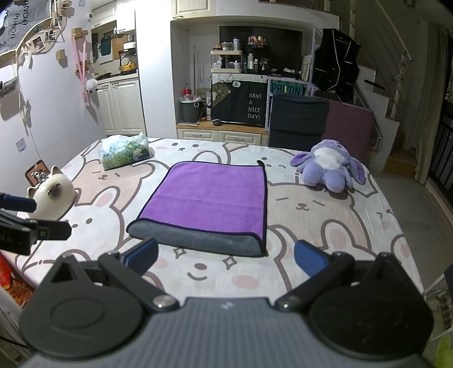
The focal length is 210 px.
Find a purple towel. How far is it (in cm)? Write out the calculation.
Location: (205, 206)
Edges: (144, 206), (265, 209)
Apparent size = √((265 - 144)² + (209 - 206)²) = 121 px
Actual size ≈ 30.3 cm
Depth = focal length · actual size / apparent size = 210 · 30.3 / 121 = 52.6 cm
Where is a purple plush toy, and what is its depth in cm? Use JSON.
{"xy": [326, 164], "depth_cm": 56.4}
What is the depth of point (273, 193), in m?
0.56
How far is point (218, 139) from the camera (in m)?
2.36
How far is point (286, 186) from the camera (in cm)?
58.8
